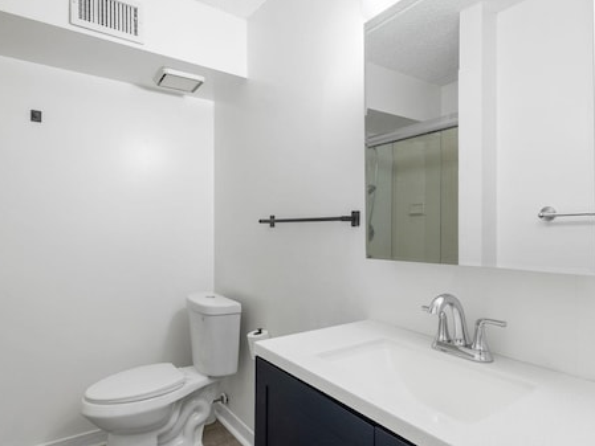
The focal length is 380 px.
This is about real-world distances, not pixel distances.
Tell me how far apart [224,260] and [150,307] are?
0.51 metres

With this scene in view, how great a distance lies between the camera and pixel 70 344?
1979mm

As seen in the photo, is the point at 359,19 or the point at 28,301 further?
the point at 28,301

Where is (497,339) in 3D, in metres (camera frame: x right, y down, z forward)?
(0.53, 0.31, 0.98)

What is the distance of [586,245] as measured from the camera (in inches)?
31.2

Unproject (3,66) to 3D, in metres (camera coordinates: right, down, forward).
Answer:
(-1.43, -0.76, 1.86)

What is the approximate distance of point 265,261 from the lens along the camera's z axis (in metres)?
1.94

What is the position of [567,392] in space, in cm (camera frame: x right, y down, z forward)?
(55, 35, 76)

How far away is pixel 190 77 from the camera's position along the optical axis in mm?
2042

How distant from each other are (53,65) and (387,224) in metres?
1.89

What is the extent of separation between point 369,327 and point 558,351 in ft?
1.74

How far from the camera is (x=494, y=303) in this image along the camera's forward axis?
988mm

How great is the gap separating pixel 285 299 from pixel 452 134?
108 centimetres

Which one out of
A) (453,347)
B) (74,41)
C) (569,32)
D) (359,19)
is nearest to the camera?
(569,32)

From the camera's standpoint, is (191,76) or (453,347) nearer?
(453,347)

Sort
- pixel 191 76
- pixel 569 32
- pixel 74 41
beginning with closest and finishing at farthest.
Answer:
pixel 569 32 < pixel 74 41 < pixel 191 76

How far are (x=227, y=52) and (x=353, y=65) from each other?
0.92 m

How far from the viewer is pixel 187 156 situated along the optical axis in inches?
92.5

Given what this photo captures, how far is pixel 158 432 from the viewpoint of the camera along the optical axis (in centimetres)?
178

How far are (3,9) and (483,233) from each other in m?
1.93

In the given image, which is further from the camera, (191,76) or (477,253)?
(191,76)

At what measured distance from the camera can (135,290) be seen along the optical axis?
2.16 meters

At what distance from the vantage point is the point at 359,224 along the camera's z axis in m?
1.41
